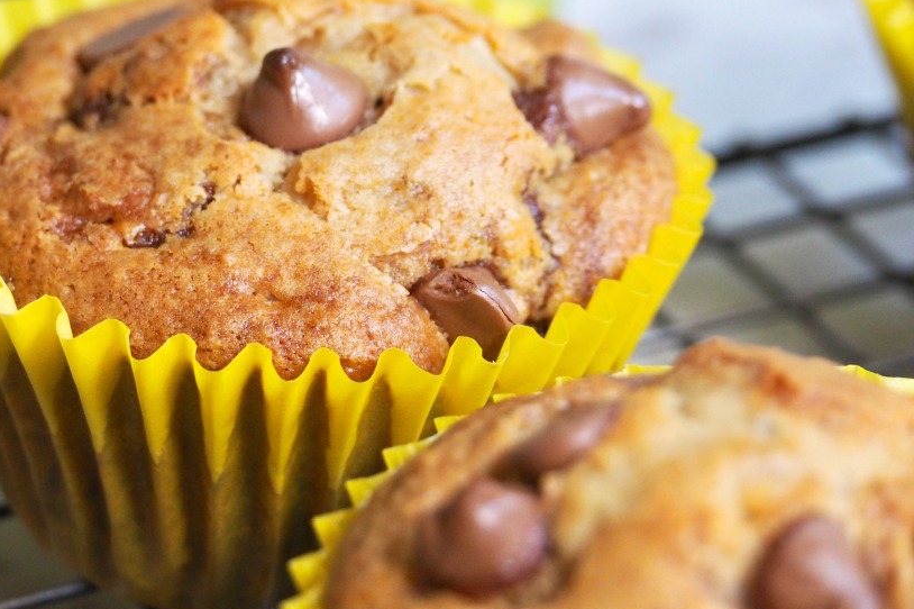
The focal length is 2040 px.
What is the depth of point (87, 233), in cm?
16.7
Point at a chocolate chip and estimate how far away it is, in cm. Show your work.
Pixel: (584, 105)
Edge pixels: (513, 96), (649, 114)
Apparent size = sqrt((649 - 513)^2 + (114 - 96)^2) = 137 px
True size ≈ 1.2 cm
Depth = focal length * true size / apparent size = 2040 * 1.2 / 137 = 17.9 cm
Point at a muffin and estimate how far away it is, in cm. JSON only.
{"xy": [262, 239], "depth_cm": 16.5}
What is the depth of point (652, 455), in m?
0.14
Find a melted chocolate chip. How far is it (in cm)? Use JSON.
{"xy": [483, 539], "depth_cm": 13.4}
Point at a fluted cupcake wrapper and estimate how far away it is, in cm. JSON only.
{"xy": [166, 416], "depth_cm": 16.4}
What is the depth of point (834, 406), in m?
0.14
